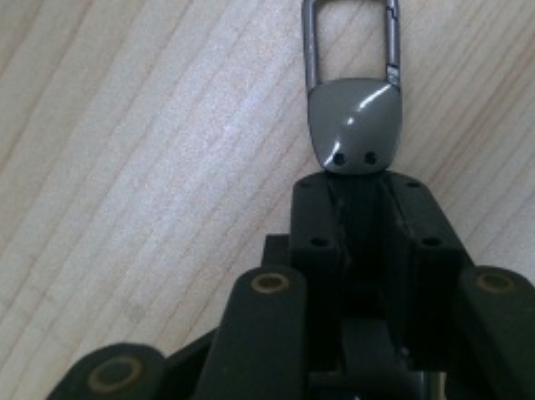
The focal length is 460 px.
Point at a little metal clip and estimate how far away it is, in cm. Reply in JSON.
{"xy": [354, 106], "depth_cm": 8.4}
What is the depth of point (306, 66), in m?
0.105
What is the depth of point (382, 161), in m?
0.088
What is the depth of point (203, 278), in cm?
12.0
